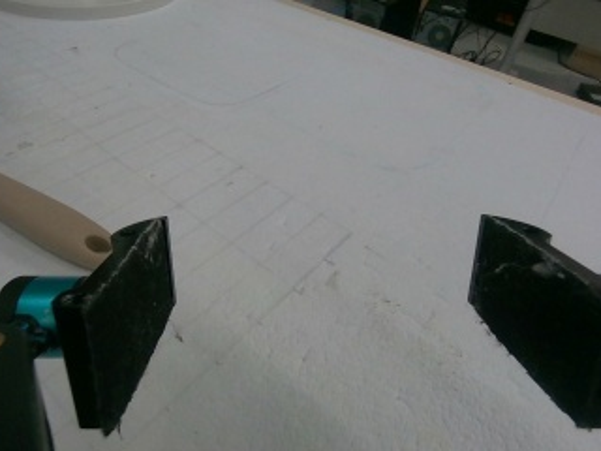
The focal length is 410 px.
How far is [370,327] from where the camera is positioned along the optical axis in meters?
0.174

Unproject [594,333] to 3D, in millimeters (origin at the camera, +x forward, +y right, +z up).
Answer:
(69, 48, -18)

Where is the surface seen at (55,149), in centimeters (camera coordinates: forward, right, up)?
(23.6, -14.7, 4.6)

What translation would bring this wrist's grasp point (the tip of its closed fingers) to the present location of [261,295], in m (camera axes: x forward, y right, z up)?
(0.067, -0.020, -0.025)

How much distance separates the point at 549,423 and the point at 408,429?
0.177 feet

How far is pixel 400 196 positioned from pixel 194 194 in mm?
117

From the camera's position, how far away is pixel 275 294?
18.1cm

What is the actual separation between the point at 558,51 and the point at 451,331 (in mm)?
2720

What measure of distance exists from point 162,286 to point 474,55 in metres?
2.330

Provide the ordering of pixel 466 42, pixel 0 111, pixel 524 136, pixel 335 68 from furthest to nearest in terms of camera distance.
1. pixel 466 42
2. pixel 335 68
3. pixel 524 136
4. pixel 0 111

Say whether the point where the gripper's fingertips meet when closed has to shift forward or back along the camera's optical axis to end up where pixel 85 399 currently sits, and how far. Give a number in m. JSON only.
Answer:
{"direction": "back", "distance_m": 0.048}

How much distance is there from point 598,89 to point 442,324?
227.9 cm

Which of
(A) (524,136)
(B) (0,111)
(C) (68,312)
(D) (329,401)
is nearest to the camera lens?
(C) (68,312)

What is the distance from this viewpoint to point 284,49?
37.5cm

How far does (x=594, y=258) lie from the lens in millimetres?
221

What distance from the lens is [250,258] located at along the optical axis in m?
0.194

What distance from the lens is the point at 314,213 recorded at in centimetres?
22.1

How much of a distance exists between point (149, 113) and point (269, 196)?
0.378 feet

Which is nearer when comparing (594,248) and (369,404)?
(369,404)

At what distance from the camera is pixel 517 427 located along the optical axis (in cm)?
15.2

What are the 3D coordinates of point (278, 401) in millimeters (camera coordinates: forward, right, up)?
(148, -8, -64)

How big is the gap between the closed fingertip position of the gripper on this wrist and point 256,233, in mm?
96

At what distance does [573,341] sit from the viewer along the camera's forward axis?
0.074 m

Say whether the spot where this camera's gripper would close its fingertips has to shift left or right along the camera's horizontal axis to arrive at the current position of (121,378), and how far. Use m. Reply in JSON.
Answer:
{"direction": "left", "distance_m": 0.035}

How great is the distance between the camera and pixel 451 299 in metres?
0.190

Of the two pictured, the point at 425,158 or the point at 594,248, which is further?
the point at 425,158

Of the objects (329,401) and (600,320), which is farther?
(329,401)
